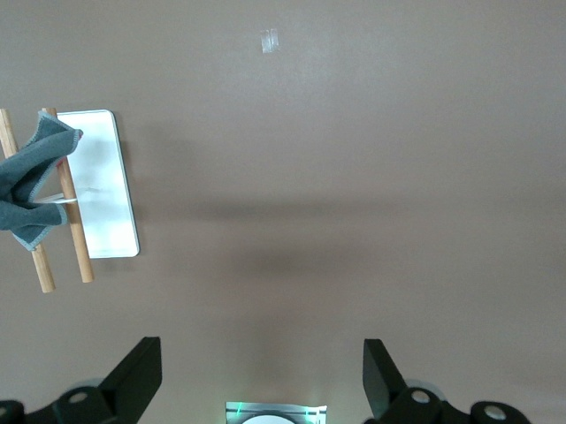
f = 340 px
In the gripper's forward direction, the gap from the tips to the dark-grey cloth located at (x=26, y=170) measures 24 centimeters.
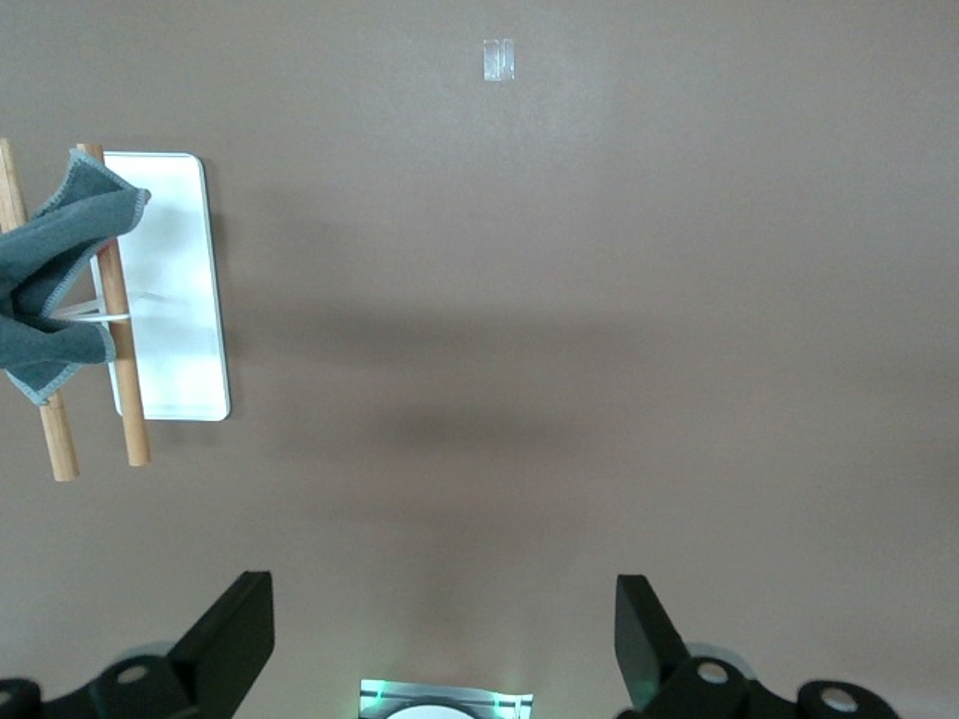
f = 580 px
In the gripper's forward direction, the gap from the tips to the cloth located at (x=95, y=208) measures 22 centimeters.
